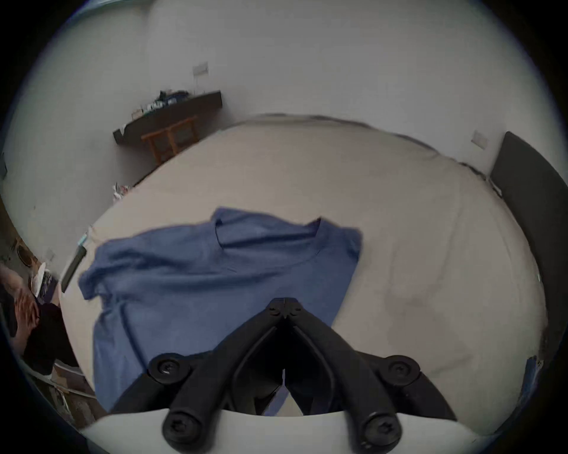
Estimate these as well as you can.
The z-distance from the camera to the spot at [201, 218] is 31.7 cm.
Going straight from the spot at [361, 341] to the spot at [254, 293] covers 15.0 cm.
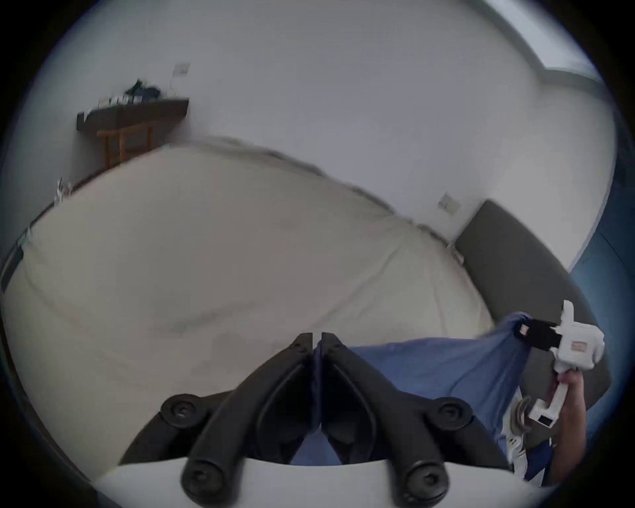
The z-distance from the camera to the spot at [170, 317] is 24.2 cm.
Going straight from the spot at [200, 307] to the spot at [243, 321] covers 8.2 cm.
